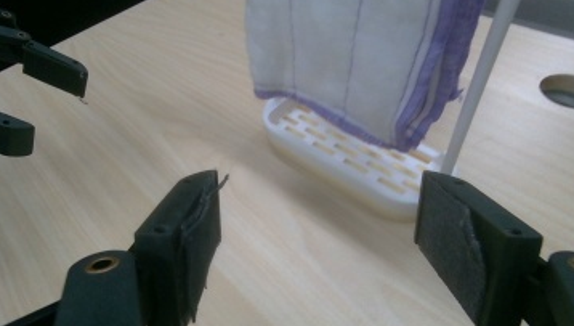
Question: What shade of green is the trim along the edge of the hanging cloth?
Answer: The trim along the cloth's edge is purple, not green.

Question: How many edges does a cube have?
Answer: Twelve edges

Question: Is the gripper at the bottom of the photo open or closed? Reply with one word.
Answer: Open

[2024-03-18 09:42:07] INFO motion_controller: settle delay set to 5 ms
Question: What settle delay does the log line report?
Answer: 5 ms

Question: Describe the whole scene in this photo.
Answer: A pale cloth with coloured edging hangs above a white slotted base with a thin upright rod, on a light wood-look surface. Black gripper fingers reach in from the bottom corners, and more dark mechanical parts show at the upper left. A round hole in the surface is visible near the right edge.

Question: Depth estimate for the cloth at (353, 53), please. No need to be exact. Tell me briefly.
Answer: Estimated at 19 centimeters.

